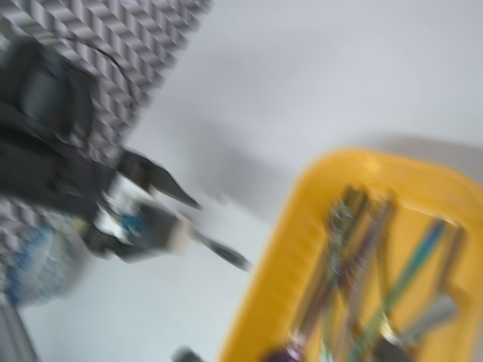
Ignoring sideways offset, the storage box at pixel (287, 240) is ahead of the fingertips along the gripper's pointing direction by eighteen centimetres.
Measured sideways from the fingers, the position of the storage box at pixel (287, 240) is two centimetres right.
